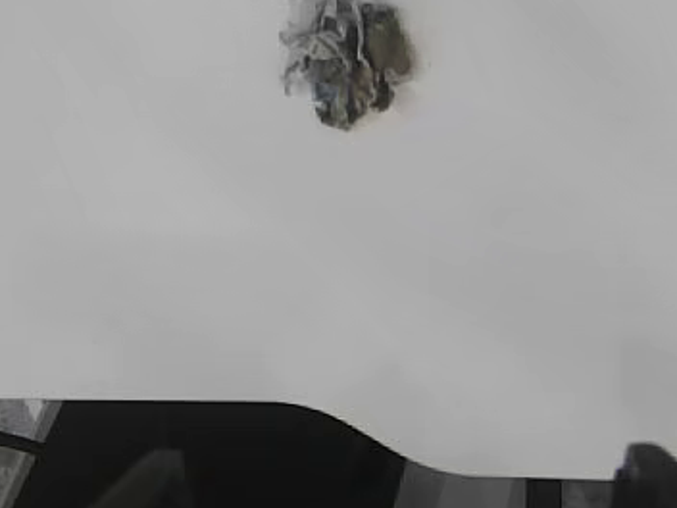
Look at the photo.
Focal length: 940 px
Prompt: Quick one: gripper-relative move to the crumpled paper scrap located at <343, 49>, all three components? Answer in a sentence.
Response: To land the fingertips on the crumpled paper scrap located at <343, 49>, translate the gripper 10 millimetres to the left, 26 millimetres up and 147 millimetres forward.

